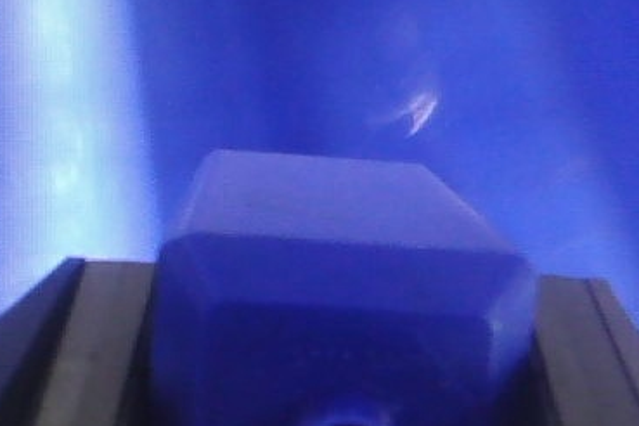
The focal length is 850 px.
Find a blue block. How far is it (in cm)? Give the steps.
Pixel: (343, 314)
Endpoints: (153, 369), (511, 387)
Span in pixels = √((511 − 153)² + (387 − 369)²) = 358 px
True span ≈ 3.8 cm
Distance from the camera = focal length × true span ÷ span in pixels = 850 × 3.8 ÷ 358 = 9.0 cm
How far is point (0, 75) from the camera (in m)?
0.362
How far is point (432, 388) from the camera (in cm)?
8.8
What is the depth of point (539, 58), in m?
0.388
